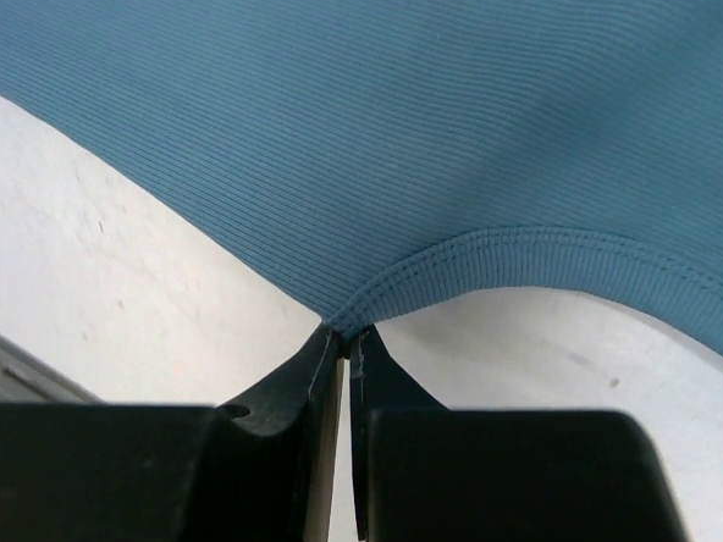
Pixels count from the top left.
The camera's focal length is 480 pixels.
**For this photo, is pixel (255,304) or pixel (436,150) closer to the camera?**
pixel (436,150)

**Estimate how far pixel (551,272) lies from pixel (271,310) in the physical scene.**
0.110 m

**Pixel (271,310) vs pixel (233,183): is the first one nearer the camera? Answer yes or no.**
no

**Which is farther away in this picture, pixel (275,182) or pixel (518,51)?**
pixel (275,182)

